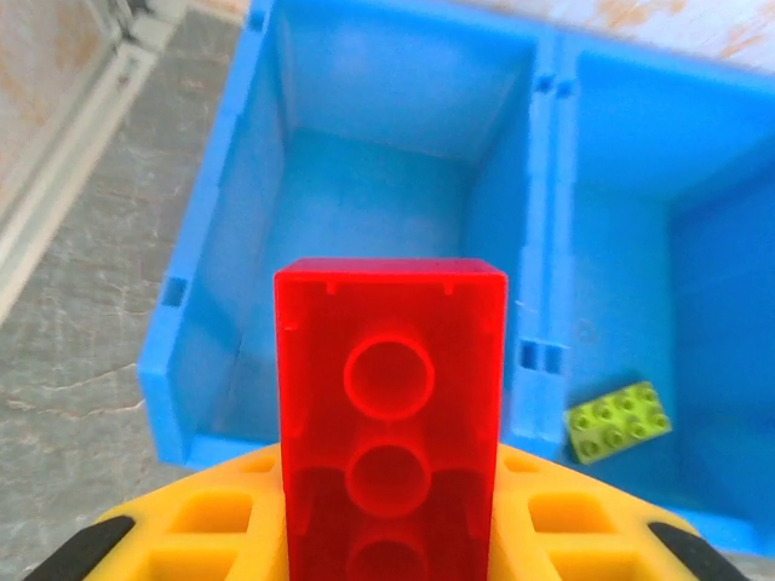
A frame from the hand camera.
**Depth to the lime-green studded plastic brick seen at (625, 418), please.**
It's 290 mm away.

**80 mm of clearance, enough for the lime-green studded plastic brick seen at (625, 418)? (Y/N)**
Y

